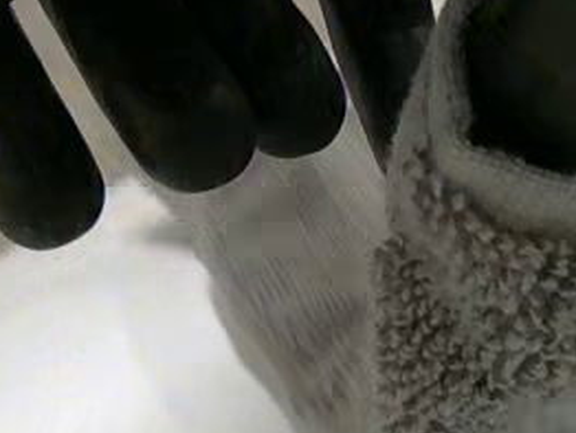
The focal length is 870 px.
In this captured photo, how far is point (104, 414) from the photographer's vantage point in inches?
14.78

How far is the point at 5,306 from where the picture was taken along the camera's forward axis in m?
0.53

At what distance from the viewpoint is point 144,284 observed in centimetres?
46.6

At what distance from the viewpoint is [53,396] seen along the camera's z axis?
0.41 metres

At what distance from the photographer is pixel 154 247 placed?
1.639ft
